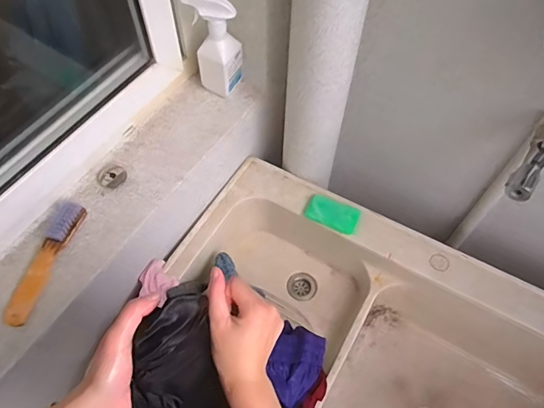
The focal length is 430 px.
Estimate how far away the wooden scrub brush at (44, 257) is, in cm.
65.3
